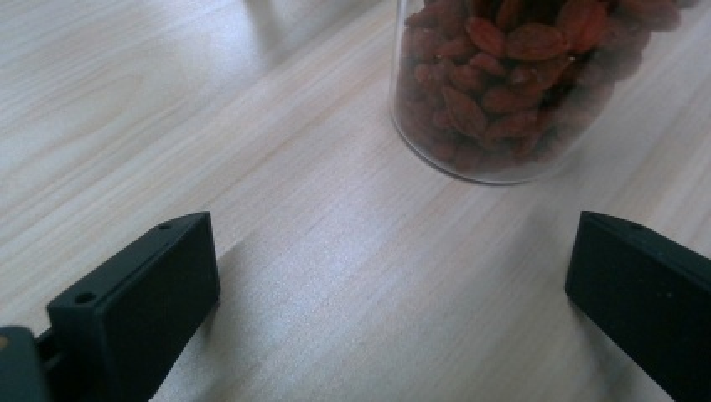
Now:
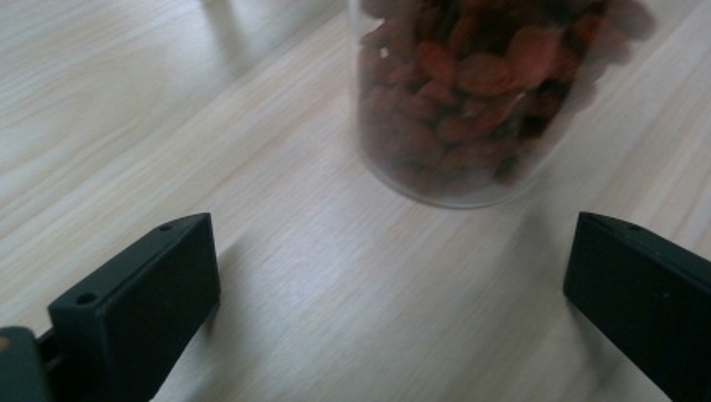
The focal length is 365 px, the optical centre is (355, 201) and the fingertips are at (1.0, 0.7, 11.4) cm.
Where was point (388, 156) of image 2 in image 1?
[430, 131]
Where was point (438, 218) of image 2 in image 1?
[475, 194]
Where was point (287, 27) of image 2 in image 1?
[325, 18]
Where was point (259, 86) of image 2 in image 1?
[300, 70]
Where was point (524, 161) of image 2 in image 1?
[562, 136]
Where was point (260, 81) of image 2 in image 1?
[301, 66]
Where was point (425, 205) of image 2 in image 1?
[462, 181]
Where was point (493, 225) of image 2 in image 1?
[526, 204]
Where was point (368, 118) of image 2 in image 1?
[410, 95]
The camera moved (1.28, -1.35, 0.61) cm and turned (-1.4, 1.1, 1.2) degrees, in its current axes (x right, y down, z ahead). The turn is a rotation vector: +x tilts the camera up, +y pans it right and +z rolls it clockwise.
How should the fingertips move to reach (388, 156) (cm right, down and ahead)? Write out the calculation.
Same point in image 1: (430, 131)
Lens distortion: small
Without the rotation = (430, 131) rotated by (1.4, -1.1, -1.2) degrees = (422, 120)
Shift in y = 120 - 156 = -36 px
Pixels from centre = 120 - 201 = -81 px
Depth = (focal length * move down - pixels from centre * move ahead) / shift = (365 * (-1.35) - (-81) * 0.61) / (-36) = (-492.75 - (-49.41)) / (-36) = -443.34 / (-36) = 12.3 cm
Right of the camera = (x - centre x) * depth / focal length = (388 - 355) * 12.3 / 365 = 1.1 cm
Down from the camera = (y - centre y) * depth / focal length = (156 - 201) * 12.3 / 365 = -1.5 cm
From the fingertips = (right, down, depth) - fingertips = (1.1, -1.5, 12.3) - (1.0, 0.7, 11.4) = (0.1, -2.2, 0.9) cm
Between the fingers? no
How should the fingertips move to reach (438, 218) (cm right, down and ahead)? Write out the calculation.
Same point in image 1: (475, 194)
Lens distortion: small
Without the rotation = (475, 194) rotated by (1.4, -1.1, -1.2) degrees = (467, 183)
Shift in y = 183 - 218 = -35 px
Pixels from centre = 183 - 201 = -18 px
Depth = (focal length * move down - pixels from centre * move ahead) / shift = (365 * (-1.35) - (-18) * 0.61) / (-35) = (-492.75 - (-10.98)) / (-35) = -481.77 / (-35) = 13.8 cm
Right of the camera = (x - centre x) * depth / focal length = (438 - 355) * 13.8 / 365 = 3.1 cm
Down from the camera = (y - centre y) * depth / focal length = (218 - 201) * 13.8 / 365 = 0.6 cm
From the fingertips = (right, down, depth) - fingertips = (3.1, 0.6, 13.8) - (1.0, 0.7, 11.4) = (2.1, -0.1, 2.4) cm
Between the fingers? no
